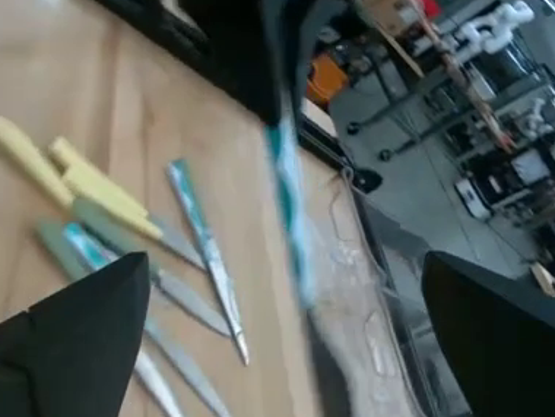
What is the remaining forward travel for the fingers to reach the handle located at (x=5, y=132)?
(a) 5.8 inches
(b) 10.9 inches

(b) 10.9 inches

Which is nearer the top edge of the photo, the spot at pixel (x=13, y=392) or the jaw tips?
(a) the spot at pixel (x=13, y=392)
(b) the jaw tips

(b) the jaw tips

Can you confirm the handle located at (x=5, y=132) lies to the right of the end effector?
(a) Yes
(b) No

(b) No

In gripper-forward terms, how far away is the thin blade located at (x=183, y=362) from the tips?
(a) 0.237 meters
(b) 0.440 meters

(a) 0.237 meters

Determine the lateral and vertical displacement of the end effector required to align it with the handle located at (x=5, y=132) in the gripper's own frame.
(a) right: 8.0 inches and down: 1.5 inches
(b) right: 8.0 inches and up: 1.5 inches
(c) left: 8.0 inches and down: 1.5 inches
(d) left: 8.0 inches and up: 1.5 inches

(c) left: 8.0 inches and down: 1.5 inches

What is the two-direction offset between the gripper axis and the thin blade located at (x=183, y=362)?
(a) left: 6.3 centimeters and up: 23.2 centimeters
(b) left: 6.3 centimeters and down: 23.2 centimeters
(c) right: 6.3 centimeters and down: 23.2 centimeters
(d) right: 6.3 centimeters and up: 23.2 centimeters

(b) left: 6.3 centimeters and down: 23.2 centimeters

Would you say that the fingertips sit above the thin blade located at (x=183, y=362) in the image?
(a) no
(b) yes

(b) yes

